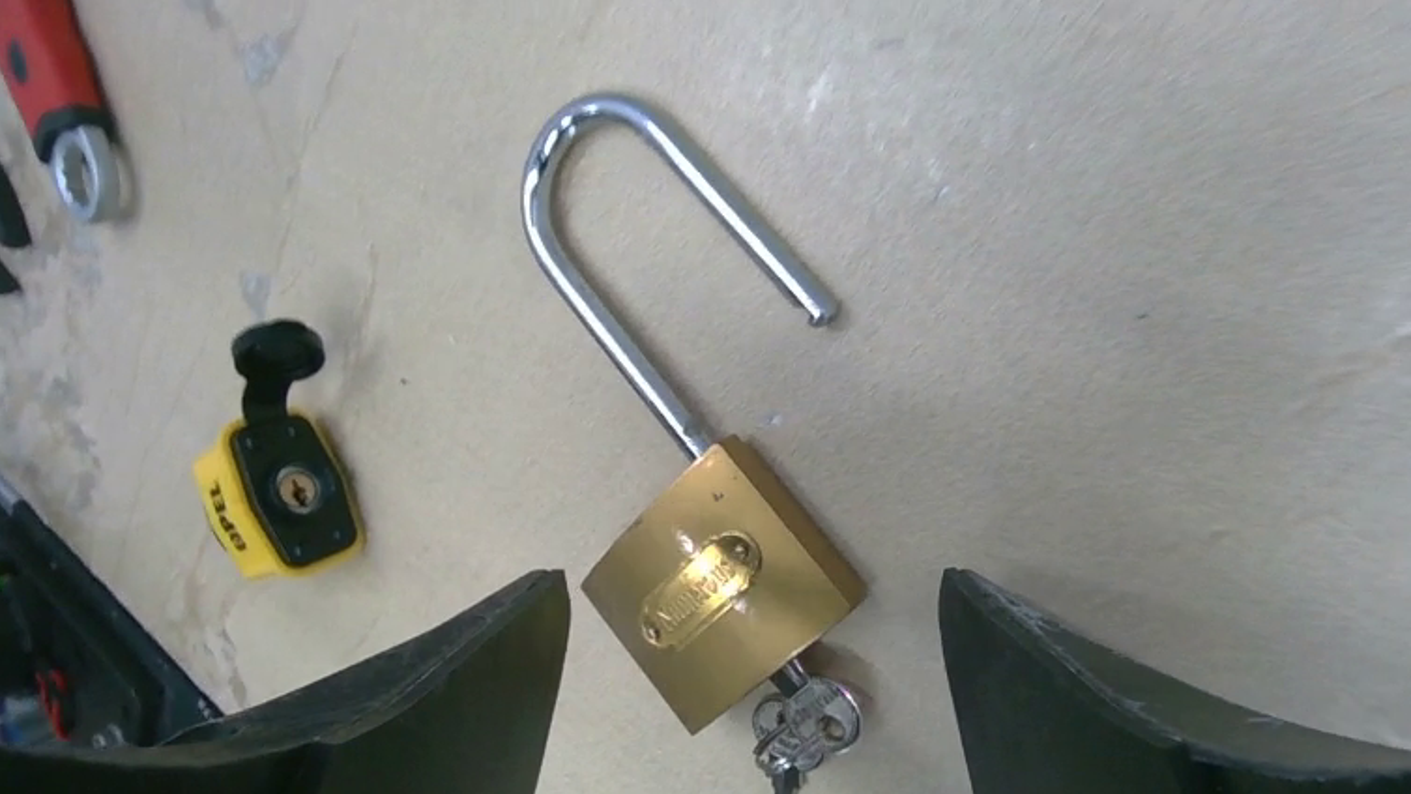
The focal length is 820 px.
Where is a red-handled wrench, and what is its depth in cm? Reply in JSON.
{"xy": [47, 85], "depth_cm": 26.7}
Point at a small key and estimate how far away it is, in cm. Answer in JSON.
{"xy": [786, 779], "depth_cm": 19.1}
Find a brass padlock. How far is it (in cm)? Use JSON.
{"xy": [719, 587], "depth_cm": 17.2}
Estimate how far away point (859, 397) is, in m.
0.166
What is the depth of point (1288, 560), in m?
0.135
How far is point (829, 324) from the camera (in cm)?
16.6
